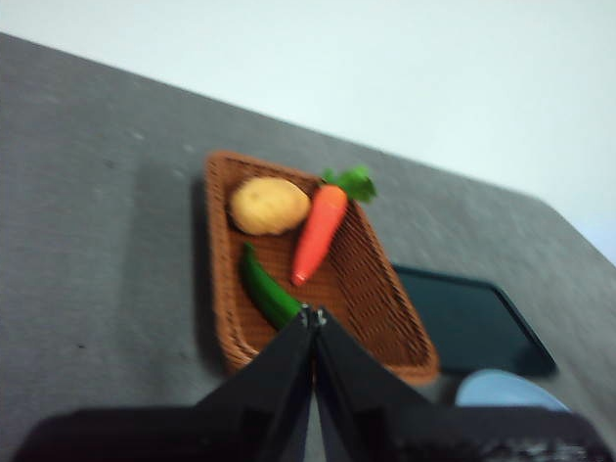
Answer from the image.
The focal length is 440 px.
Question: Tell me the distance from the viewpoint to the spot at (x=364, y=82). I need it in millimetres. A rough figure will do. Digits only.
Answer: 810

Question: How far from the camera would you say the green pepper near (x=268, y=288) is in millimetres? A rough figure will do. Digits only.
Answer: 403

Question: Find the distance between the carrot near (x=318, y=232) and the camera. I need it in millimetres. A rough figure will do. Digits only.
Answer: 480

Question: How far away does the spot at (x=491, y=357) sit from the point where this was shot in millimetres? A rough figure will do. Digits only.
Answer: 515

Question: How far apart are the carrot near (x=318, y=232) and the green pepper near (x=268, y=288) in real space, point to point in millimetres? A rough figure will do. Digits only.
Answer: 103

